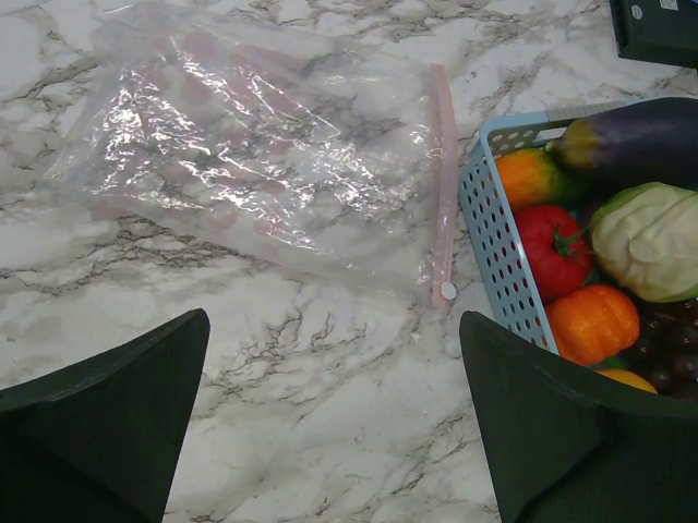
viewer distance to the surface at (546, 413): 8.5 cm.
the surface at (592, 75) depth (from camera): 47.9 cm.
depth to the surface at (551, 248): 33.4 cm.
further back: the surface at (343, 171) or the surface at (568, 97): The surface at (568, 97).
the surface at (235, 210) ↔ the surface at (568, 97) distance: 37.8 cm.
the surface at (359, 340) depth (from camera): 36.2 cm.
